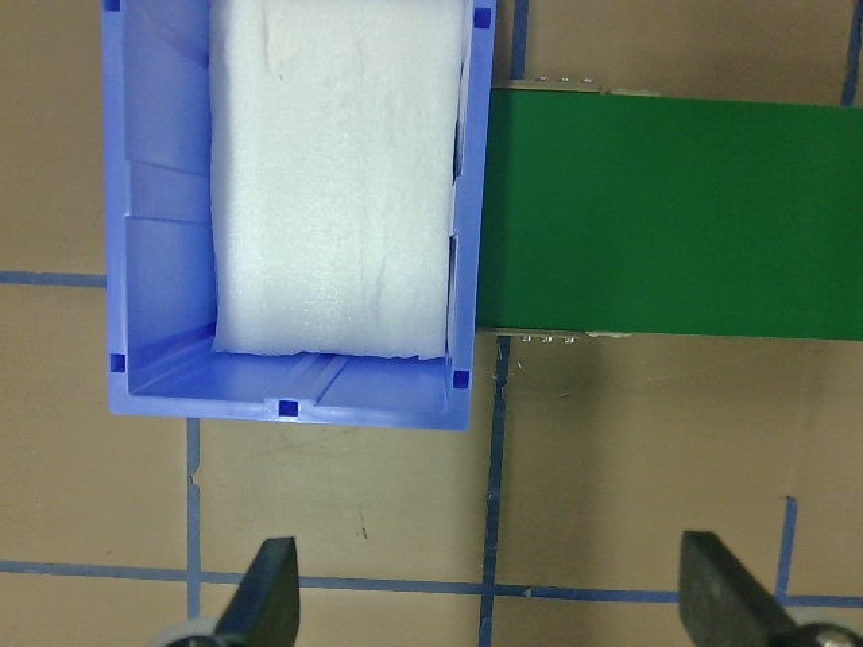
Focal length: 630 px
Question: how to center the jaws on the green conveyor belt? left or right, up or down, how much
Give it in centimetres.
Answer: 11.8cm to the right, 10.1cm up

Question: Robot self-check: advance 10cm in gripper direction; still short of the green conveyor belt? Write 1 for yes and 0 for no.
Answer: 1

